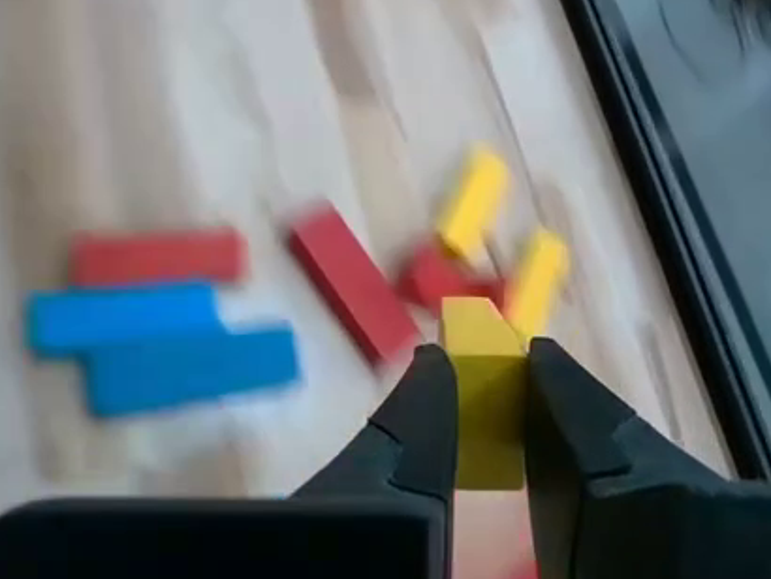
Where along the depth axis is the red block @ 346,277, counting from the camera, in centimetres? 31.9 cm
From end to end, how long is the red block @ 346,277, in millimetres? 86 mm
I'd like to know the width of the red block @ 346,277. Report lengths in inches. 1.2 in
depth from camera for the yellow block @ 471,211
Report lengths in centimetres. 36.9 cm
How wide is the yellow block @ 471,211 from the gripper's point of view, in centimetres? 2.9 cm
